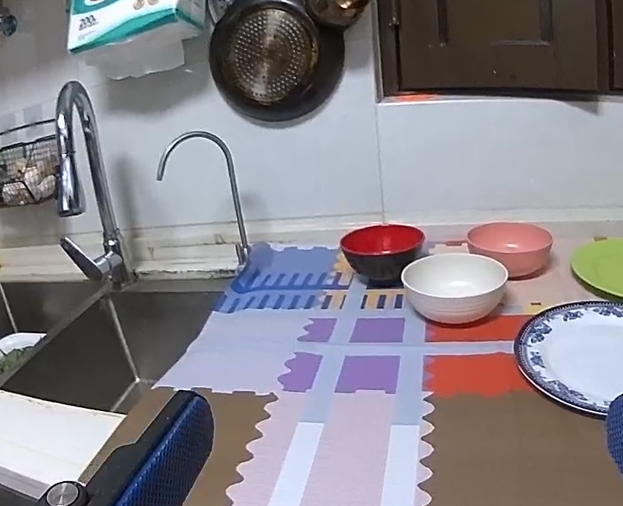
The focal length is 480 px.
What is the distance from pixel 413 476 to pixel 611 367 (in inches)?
9.18

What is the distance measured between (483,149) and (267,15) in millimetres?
391

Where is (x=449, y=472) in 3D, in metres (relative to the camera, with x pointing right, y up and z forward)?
(0.099, -0.167, 0.325)

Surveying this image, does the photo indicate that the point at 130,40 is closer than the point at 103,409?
Yes

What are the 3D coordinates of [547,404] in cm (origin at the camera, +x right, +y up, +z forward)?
(20.4, -13.6, 37.1)

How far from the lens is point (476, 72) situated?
26.46 inches

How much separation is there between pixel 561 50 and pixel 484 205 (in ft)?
0.911

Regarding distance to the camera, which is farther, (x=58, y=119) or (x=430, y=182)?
(x=430, y=182)

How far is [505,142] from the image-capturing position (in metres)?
0.680

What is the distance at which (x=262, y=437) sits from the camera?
401 millimetres

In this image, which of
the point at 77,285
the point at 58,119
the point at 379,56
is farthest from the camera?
the point at 77,285

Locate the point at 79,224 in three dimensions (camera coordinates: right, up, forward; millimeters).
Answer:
(-498, 59, 933)

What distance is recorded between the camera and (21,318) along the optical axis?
3.239 feet

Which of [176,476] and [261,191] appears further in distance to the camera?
[261,191]

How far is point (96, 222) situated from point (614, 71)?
1.005m

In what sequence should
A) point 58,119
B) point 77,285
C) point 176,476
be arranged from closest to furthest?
point 176,476 → point 58,119 → point 77,285

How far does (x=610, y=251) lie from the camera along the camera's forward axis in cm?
61.5

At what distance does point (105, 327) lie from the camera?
79.7 centimetres

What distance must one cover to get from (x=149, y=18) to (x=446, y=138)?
0.488 m

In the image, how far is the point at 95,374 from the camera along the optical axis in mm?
755

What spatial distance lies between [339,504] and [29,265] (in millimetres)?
972

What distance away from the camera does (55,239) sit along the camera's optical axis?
3.184 ft

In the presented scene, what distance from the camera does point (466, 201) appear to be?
0.731 meters
